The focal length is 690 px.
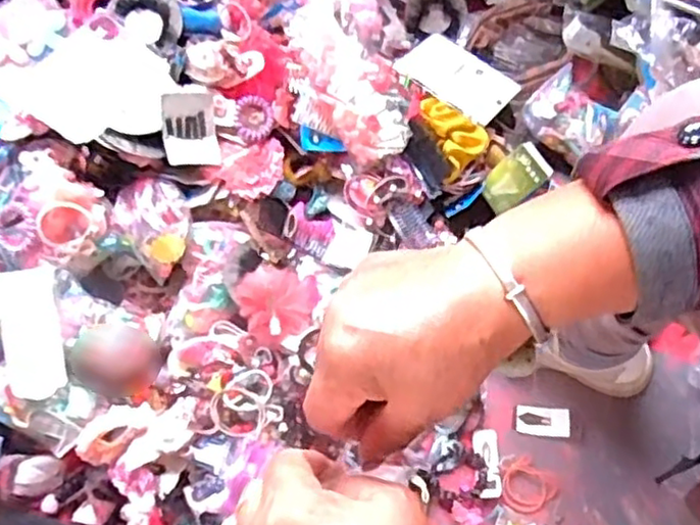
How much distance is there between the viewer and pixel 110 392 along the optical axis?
0.837 meters

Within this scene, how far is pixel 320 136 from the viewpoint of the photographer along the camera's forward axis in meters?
0.885

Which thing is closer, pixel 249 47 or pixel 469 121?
pixel 469 121

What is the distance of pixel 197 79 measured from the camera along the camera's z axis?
87.6cm

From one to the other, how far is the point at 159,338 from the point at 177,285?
0.071 metres

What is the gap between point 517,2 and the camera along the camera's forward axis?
0.944 meters

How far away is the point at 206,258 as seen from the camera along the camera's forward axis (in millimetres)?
832

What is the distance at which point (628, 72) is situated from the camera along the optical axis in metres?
0.895

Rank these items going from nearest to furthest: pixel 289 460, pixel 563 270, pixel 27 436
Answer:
pixel 563 270
pixel 289 460
pixel 27 436

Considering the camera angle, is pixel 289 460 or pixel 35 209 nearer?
pixel 289 460

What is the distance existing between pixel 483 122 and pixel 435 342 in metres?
0.607

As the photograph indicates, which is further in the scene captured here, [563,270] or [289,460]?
[289,460]

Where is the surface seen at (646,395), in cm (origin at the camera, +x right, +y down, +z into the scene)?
(34.6, 15.6, 76.5)

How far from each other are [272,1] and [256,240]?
14.27 inches

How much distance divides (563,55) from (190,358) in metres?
0.609

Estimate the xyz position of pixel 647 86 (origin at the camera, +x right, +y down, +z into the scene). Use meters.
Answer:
(0.393, -0.233, 0.858)

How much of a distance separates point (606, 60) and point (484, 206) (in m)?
0.272

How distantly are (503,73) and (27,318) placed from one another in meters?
0.635

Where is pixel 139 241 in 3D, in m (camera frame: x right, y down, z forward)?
(-0.224, -0.024, 0.801)

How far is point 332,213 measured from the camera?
2.995ft

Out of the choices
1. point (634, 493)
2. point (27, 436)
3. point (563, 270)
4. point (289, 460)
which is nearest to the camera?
point (563, 270)

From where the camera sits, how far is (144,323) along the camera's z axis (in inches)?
32.69

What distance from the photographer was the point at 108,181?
841 millimetres
